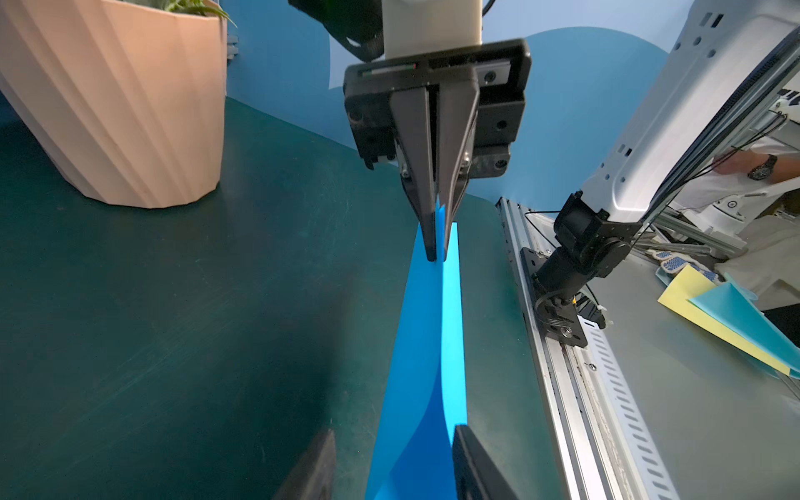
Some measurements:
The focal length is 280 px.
measured fingertip distance to the ribbed tan flowerpot: 31.9 centimeters
